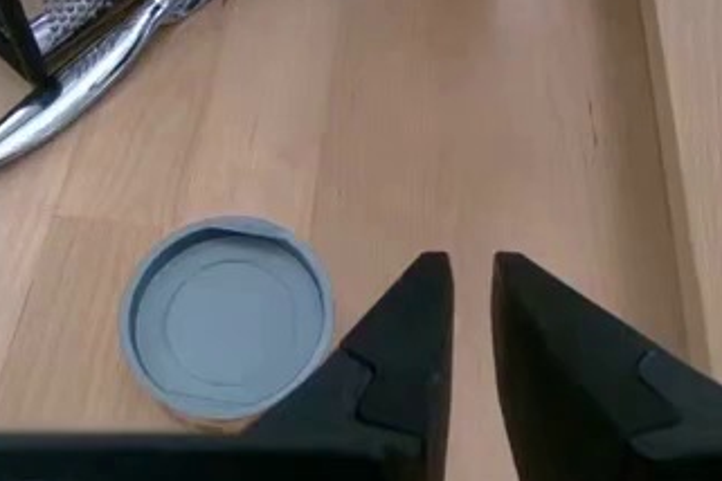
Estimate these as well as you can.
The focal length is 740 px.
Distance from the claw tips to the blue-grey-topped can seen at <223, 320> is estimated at 0.139 metres.
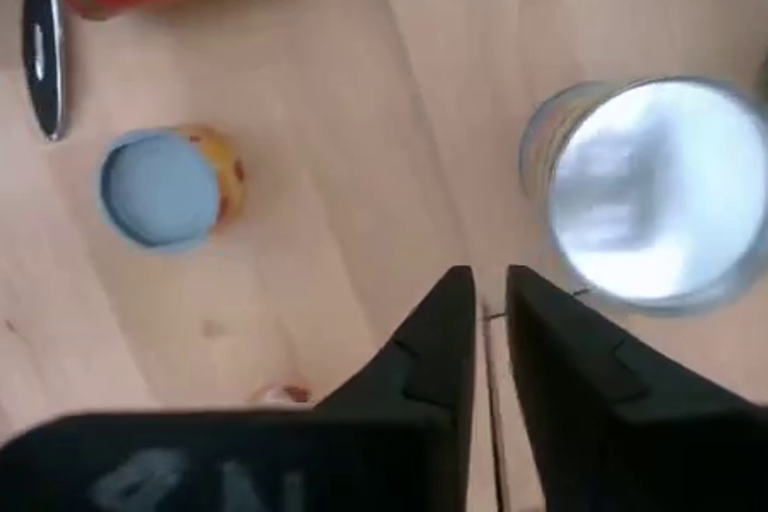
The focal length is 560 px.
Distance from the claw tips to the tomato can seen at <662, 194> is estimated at 0.073 metres.
